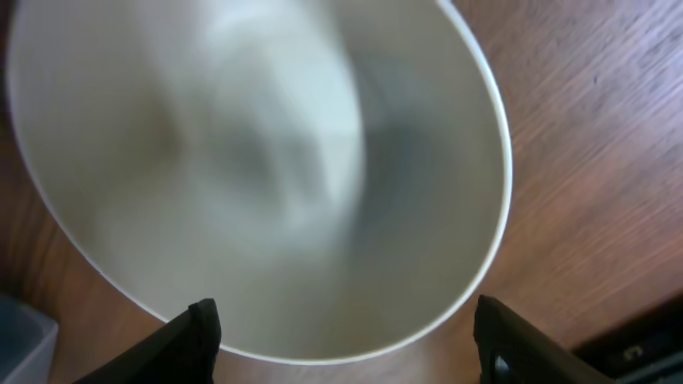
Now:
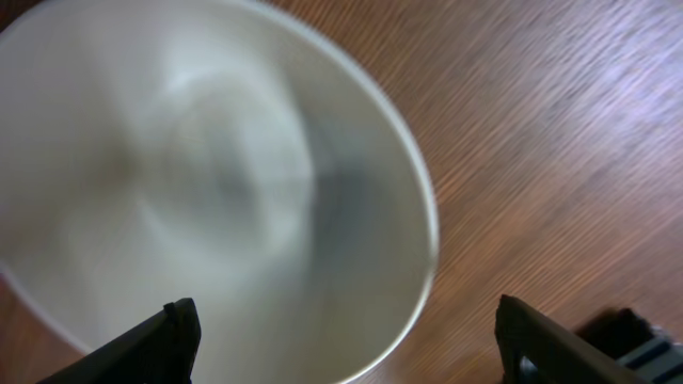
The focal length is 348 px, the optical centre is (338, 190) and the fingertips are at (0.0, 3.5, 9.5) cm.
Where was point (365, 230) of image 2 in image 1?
[416, 192]
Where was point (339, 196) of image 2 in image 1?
[388, 154]
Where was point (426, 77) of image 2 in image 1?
[497, 16]
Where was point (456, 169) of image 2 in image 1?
[522, 125]
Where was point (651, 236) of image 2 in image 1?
out of view
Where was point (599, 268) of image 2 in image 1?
[682, 244]
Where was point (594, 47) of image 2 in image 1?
out of view
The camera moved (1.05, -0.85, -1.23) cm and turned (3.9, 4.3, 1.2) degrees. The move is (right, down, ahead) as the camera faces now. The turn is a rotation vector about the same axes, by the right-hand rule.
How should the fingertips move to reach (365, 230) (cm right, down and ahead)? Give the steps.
Match in image 1: (416, 192)
Lens distortion: small
Without the rotation = (416, 192) rotated by (-3.9, -4.3, -1.2) degrees = (389, 214)
Disparity in x = 389 - 365 = 24 px
Pixels from centre = 389 - 338 = 51 px
Depth = (focal length × move right - pixels from centre × move ahead) / disparity = (348 × 1.05 - 51 × (-1.23)) / 24 = (365.4 - (-62.73)) / 24 = 428.13 / 24 = 17.8 cm
Right of the camera = (x - centre x) × depth / focal length = (365 - 338) × 17.8 / 348 = 1.4 cm
Down from the camera = (y - centre y) × depth / focal length = (230 - 190) × 17.8 / 348 = 2.0 cm
Offset = (right, down, depth) - fingertips = (1.4, 2.0, 17.8) - (0.0, 3.5, 9.5) = (1.4, -1.5, 8.3) cm
Would the fingertips close on that exact spot? no
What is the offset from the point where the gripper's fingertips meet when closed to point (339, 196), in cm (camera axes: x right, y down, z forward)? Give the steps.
Match in image 1: (388, 154)
Lens distortion: small
Without the rotation = (388, 154) rotated by (-3.9, -4.3, -1.2) degrees = (361, 177)
Disparity in x = 361 - 339 = 22 px
Pixels from centre = 361 - 338 = 23 px
Depth = (focal length × move right - pixels from centre × move ahead) / disparity = (348 × 1.05 - 23 × (-1.23)) / 22 = (365.4 - (-28.29)) / 22 = 393.69 / 22 = 17.9 cm
Right of the camera = (x - centre x) × depth / focal length = (339 - 338) × 17.9 / 348 = 0.1 cm
Down from the camera = (y - centre y) × depth / focal length = (196 - 190) × 17.9 / 348 = 0.3 cm
Offset = (right, down, depth) - fingertips = (0.1, 0.3, 17.9) - (0.0, 3.5, 9.5) = (0.1, -3.2, 8.4) cm
Would the fingertips close on that exact spot? no
